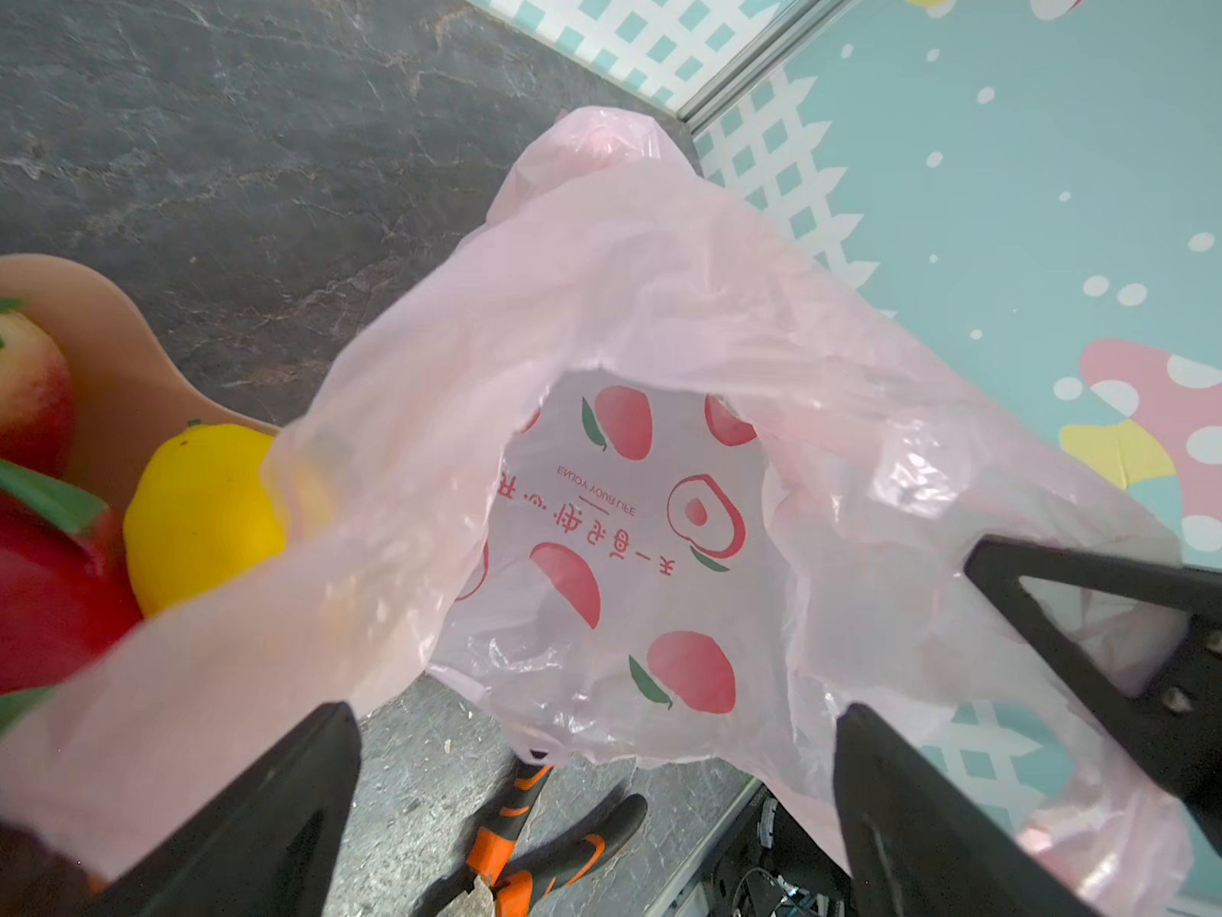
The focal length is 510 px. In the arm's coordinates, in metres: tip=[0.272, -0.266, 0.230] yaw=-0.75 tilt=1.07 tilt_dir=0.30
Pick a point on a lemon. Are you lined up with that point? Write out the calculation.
Lemon: at (201, 516)
Where the gripper would land, going straight down: (276, 702)
Gap right in the picture ≈ -0.056 m
Gap up in the picture ≈ 0.053 m
Picture right, in the arm's axes = (cos(yaw), sin(yaw)) = (cos(-0.75), sin(-0.75)) = (0.732, -0.682)
Picture up, in the arm's axes = (-sin(yaw), cos(yaw)) = (0.682, 0.732)
Move = gap right × picture right + gap up × picture up = -0.056 × (0.732, -0.682) + 0.053 × (0.682, 0.732) = (-0.005, 0.077) m
Target = tip + move = (0.272, -0.266) + (-0.005, 0.077) = (0.267, -0.189) m
Distance to move = √((-0.005)² + 0.077²) = 0.077 m
Lined up (within 0.02 m)? 0.077 ≥ 0.02, so no
